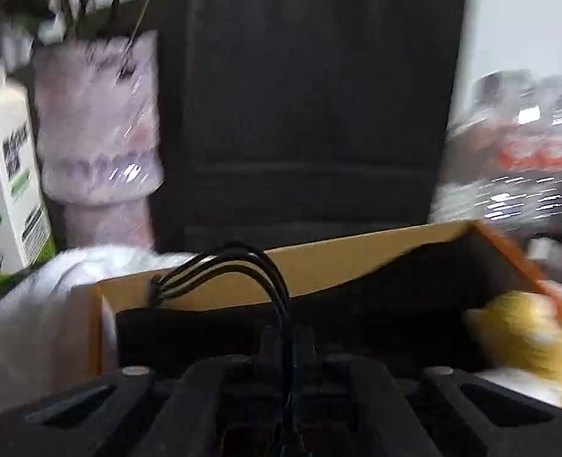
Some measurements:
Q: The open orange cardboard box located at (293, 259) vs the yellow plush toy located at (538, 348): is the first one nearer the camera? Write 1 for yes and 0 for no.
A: 0
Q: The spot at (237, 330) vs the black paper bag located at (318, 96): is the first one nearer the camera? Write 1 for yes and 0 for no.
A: 1
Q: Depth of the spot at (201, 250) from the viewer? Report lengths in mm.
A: 445 mm
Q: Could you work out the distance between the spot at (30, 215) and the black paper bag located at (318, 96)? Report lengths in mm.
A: 285 mm
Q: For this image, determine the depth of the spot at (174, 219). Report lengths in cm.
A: 44.0 cm
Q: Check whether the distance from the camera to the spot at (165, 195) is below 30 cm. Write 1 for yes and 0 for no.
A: 0
